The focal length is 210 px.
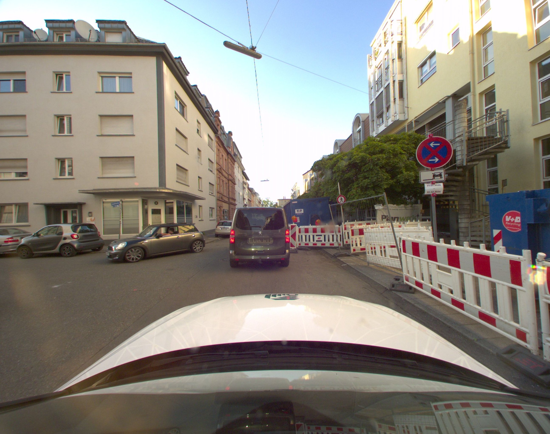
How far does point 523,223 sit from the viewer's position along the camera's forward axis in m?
3.04

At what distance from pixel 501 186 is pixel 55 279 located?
1623cm

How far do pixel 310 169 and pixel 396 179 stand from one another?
192 inches

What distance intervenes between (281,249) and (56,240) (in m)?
10.7

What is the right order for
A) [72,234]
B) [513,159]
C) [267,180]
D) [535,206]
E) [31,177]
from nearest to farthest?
[535,206], [513,159], [72,234], [31,177], [267,180]

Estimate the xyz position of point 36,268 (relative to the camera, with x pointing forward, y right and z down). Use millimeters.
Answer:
(7043, -8307, 1792)

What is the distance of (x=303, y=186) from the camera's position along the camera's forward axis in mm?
60342

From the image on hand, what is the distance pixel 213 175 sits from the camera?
980 inches

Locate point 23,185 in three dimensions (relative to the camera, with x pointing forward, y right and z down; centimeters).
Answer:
(1305, -1621, -187)

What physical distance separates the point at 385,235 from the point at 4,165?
22045mm

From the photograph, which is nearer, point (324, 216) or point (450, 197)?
point (450, 197)

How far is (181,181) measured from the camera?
1648cm

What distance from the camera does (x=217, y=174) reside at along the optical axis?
86.3 feet

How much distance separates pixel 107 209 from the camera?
13.4 m

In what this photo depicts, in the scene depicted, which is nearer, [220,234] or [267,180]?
[220,234]

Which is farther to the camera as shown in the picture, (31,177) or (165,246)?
(31,177)

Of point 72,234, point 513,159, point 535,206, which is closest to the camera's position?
point 535,206

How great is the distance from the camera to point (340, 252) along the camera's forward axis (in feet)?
25.7

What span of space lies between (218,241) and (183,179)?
627 centimetres

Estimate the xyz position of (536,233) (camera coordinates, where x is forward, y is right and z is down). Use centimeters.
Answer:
(299, 374, 26)

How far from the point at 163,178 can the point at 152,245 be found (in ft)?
23.3

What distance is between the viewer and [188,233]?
923 centimetres

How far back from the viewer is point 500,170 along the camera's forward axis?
8.75m
